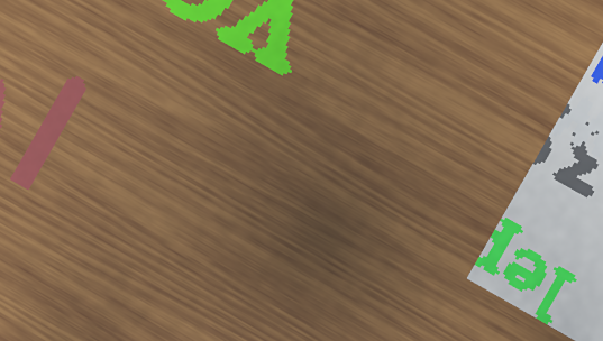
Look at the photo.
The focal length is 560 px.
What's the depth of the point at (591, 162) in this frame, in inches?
5.6
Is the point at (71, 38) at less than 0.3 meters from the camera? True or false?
True
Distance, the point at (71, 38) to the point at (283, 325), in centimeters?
8.9
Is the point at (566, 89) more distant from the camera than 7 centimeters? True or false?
True
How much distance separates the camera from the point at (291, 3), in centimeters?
14.1
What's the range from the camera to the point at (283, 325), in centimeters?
14.0
